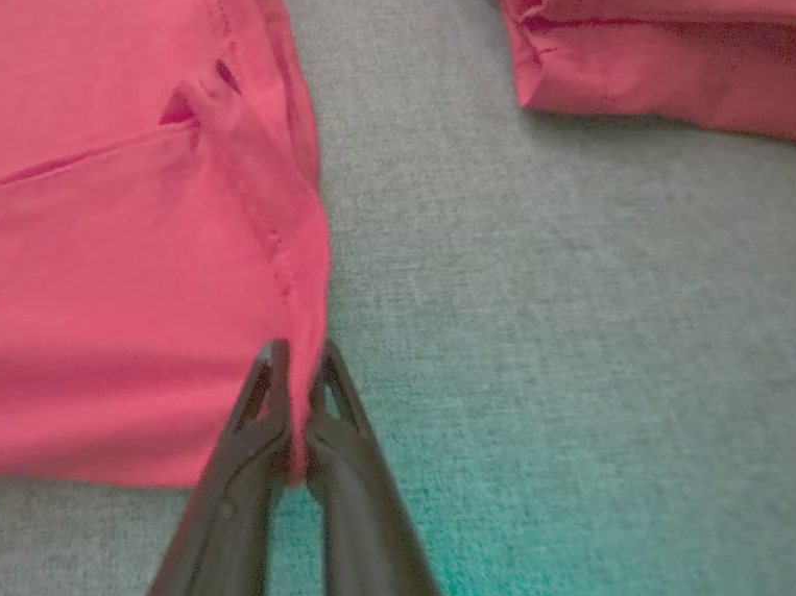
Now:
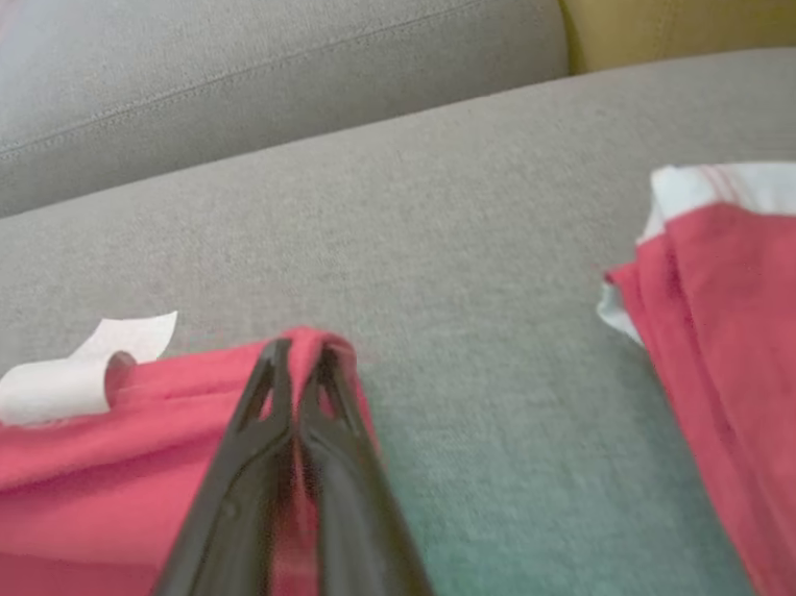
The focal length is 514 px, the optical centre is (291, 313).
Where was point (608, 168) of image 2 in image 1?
out of view
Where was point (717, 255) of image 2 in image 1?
out of view
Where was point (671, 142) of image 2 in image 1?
out of view
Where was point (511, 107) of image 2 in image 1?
out of view
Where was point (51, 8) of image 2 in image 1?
out of view
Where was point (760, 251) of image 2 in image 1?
out of view
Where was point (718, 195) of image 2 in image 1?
out of view
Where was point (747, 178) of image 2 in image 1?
out of view
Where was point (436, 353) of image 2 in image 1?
out of view
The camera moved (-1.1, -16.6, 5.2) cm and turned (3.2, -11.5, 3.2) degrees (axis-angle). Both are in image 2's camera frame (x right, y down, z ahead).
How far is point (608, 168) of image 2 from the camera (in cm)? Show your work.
Match in image 1: out of view, so can't triangulate
Estimated depth ~ 19.9 cm
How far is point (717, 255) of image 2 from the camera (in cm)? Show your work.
Match in image 1: out of view, so can't triangulate
Estimated depth ~ 11.5 cm
